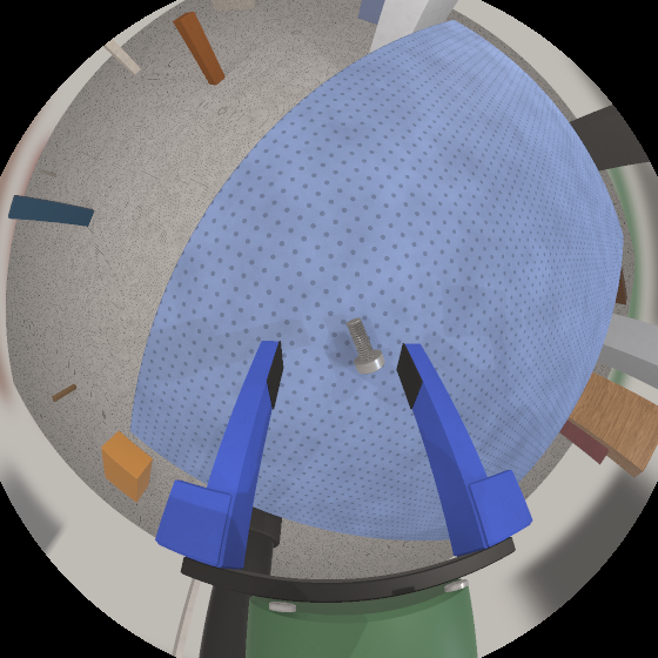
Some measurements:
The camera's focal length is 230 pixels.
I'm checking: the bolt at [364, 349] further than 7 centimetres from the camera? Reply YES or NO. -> YES
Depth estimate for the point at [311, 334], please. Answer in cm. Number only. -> 17.6
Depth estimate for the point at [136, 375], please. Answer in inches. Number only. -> 43.0
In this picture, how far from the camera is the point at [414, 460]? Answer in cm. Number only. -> 21.4
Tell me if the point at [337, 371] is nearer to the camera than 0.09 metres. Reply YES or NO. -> NO
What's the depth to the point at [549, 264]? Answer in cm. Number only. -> 17.4
